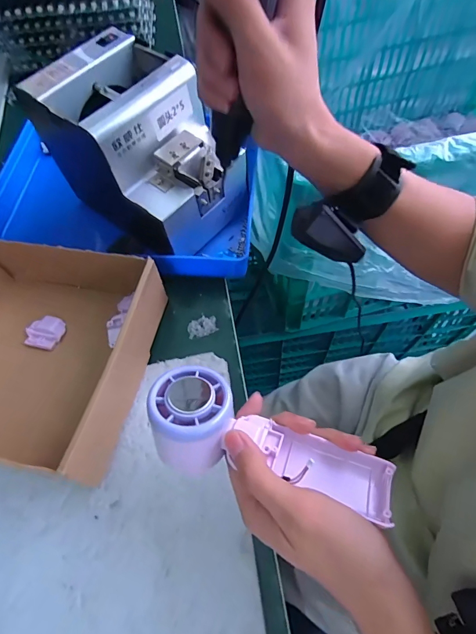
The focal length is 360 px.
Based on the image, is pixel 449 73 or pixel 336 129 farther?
pixel 449 73

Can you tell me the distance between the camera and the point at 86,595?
27.6cm

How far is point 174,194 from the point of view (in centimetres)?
35.0

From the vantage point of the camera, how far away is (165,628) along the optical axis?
26.4 cm

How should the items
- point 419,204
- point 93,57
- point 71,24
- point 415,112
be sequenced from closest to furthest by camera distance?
point 419,204 < point 93,57 < point 71,24 < point 415,112

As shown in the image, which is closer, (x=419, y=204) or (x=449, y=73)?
(x=419, y=204)

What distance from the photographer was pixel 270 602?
0.890 ft

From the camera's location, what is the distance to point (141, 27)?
22.12 inches

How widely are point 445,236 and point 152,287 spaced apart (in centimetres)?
27.2

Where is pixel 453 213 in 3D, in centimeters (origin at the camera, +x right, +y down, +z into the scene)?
(17.7, -8.5, 29.8)

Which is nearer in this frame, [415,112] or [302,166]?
[302,166]

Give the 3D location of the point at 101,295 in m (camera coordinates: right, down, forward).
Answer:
(-0.157, -0.025, 0.415)

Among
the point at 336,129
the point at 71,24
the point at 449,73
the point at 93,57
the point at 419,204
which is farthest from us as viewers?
the point at 449,73

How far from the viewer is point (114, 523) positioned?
29.8 cm

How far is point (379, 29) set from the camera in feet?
2.240

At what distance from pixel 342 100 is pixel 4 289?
2.576 ft

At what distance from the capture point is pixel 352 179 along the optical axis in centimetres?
27.5

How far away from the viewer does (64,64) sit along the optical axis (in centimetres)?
34.0

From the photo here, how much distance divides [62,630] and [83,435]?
0.136 meters

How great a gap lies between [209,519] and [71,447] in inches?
5.04

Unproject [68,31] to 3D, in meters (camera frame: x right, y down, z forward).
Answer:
(-0.257, -0.435, 0.549)

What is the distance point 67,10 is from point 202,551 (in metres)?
0.712

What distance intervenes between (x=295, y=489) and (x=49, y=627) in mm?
223
